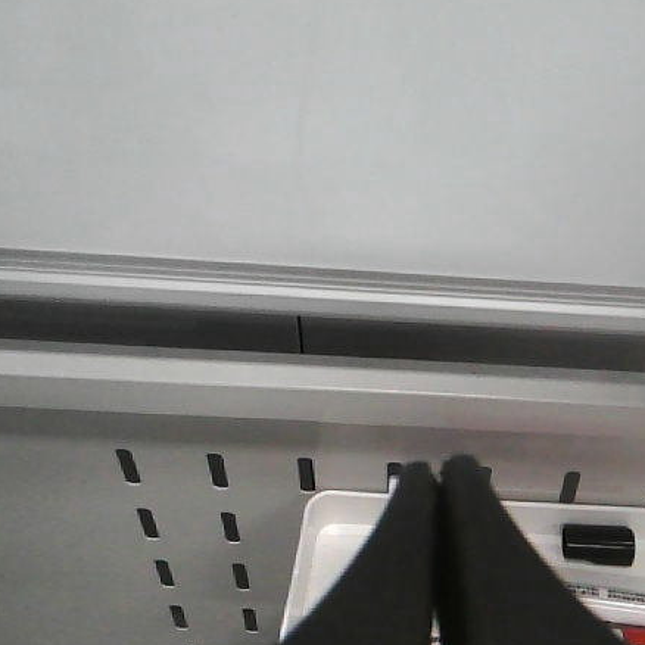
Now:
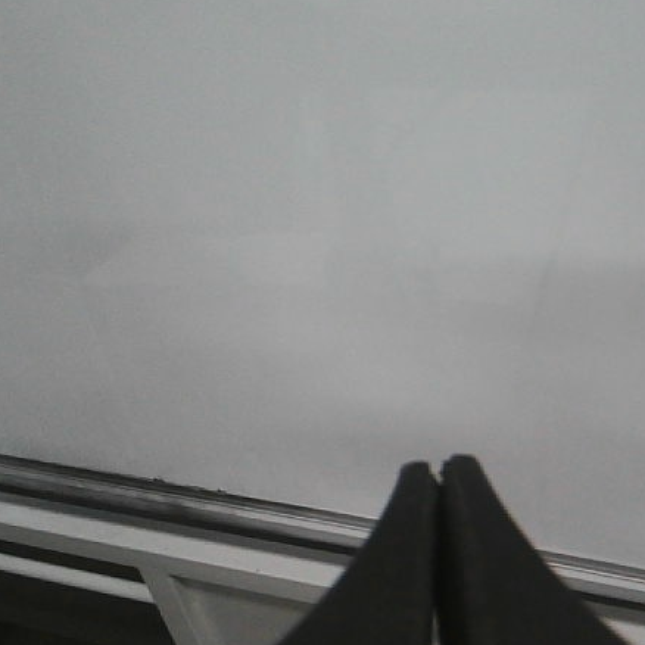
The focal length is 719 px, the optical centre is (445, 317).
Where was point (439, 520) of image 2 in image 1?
on the gripper
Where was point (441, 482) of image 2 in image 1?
on the gripper
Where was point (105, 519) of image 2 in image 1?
out of view
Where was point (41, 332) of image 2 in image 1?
out of view
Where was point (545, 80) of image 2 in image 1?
out of view
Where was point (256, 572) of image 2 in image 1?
out of view
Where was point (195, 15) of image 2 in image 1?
out of view
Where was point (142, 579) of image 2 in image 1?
out of view
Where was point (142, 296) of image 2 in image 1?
out of view
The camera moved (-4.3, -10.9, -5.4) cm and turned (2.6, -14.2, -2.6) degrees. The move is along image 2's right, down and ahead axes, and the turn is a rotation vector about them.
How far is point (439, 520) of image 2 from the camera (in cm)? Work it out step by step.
Match in image 1: it moves with the camera, so can't triangulate
Estimated depth ≈ 9.3 cm
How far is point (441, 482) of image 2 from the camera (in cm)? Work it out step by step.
Match in image 1: it moves with the camera, so can't triangulate
Estimated depth ≈ 10.6 cm
